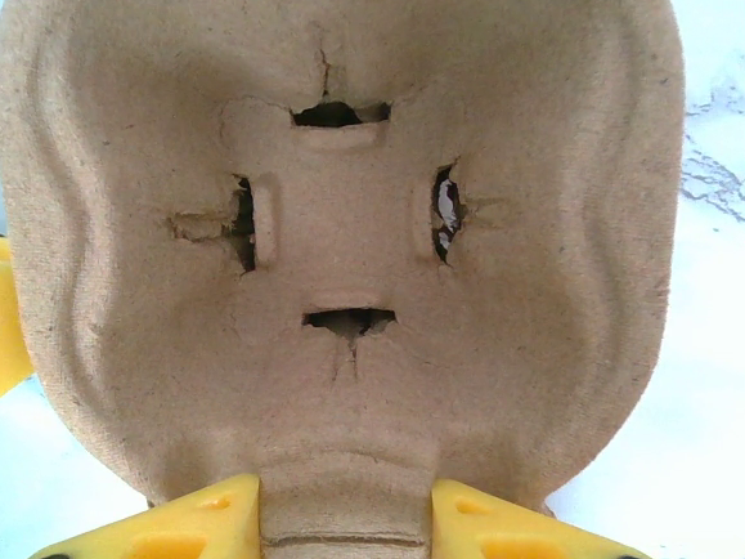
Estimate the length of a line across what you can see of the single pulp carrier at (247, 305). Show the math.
True span ≈ 10.5 cm
Edge pixels: (19, 305), (667, 305)
Span in the image = 667 - 19 = 648 px
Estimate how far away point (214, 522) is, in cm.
7.3
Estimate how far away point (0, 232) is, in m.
0.174
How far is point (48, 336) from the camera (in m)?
0.083
